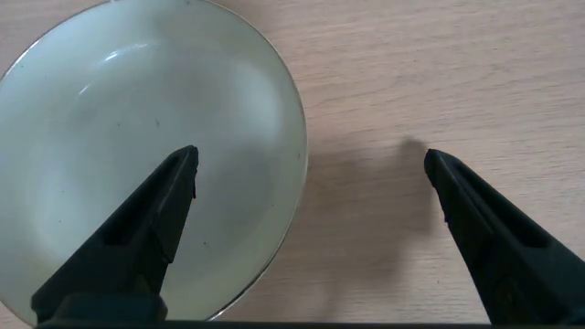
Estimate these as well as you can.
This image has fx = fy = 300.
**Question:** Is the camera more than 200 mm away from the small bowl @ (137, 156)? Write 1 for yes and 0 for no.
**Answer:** 0

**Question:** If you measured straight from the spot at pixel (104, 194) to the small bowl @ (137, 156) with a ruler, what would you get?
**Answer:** 25 mm

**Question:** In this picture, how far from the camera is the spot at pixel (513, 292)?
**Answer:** 72 mm

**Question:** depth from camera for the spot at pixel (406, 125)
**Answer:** 144 mm

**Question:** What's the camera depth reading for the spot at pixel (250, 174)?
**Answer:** 141 mm

